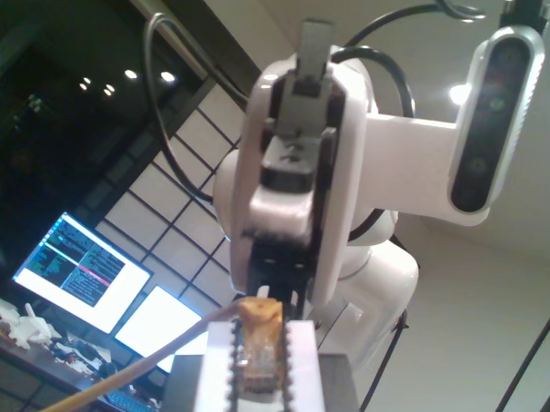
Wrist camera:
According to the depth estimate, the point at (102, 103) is 4.16 metres from the camera.
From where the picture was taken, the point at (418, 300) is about 4.45 metres away.
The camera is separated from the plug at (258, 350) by 0.13 metres.
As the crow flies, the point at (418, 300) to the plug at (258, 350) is 4.53 metres.
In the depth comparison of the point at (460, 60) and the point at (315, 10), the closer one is the point at (460, 60).
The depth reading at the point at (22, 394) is 2.61 metres.
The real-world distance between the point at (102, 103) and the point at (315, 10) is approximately 1.77 metres.
